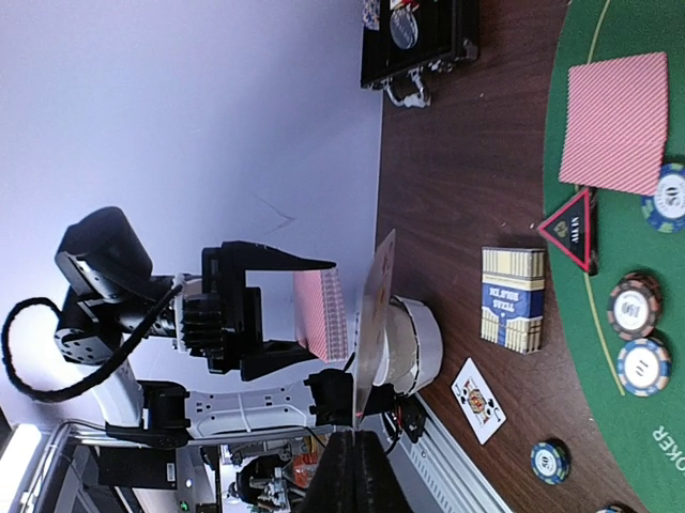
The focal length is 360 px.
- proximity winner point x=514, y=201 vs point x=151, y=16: Point x=514, y=201.
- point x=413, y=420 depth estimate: 50.3 centimeters.
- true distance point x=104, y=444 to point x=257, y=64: 88.9 centimeters.
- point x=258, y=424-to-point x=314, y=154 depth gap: 15.2 centimeters.
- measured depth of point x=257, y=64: 56.1 centimeters.
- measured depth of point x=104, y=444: 64.4 centimeters.
